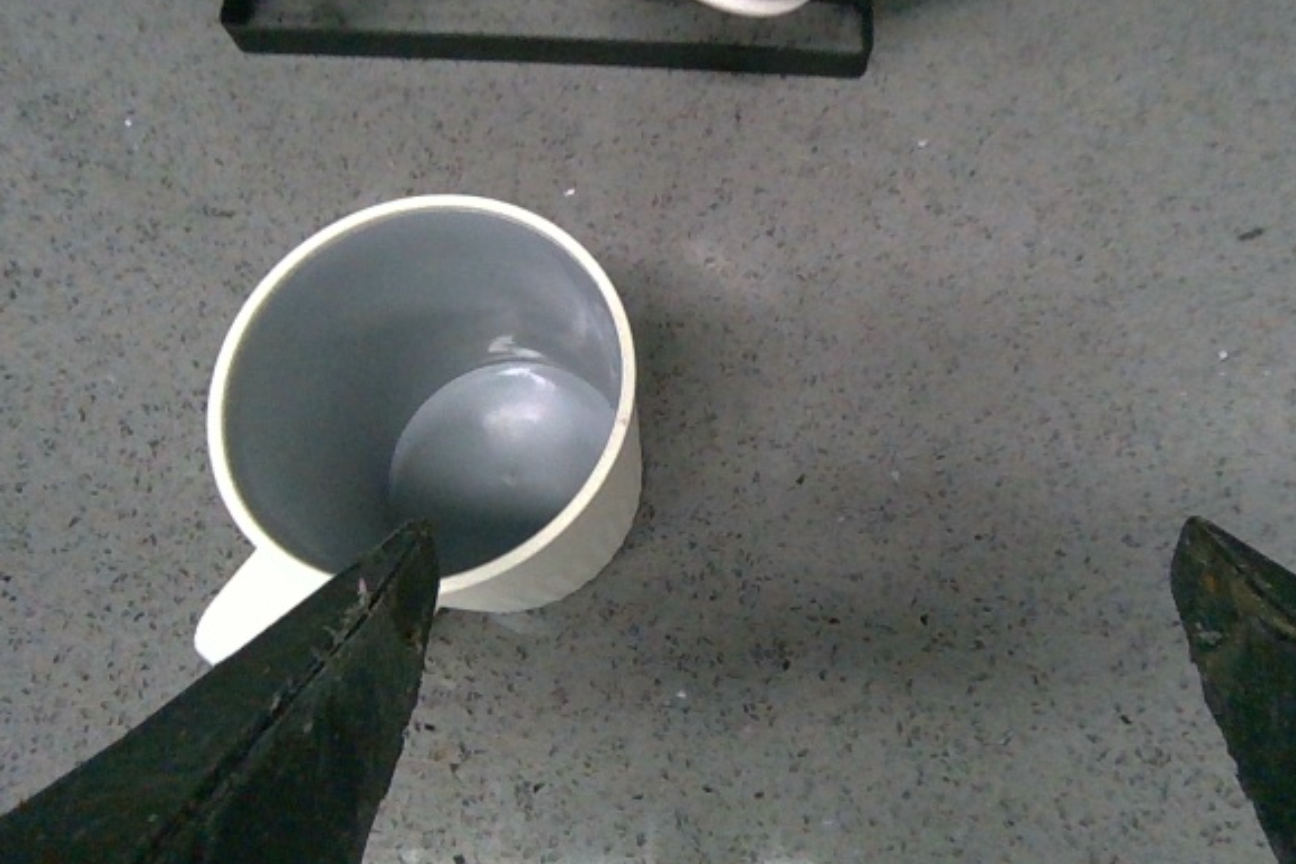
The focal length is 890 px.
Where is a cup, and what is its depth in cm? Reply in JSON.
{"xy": [430, 365], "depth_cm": 25.4}
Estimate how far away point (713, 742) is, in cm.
23.6
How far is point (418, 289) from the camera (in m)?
0.213
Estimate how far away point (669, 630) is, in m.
0.246
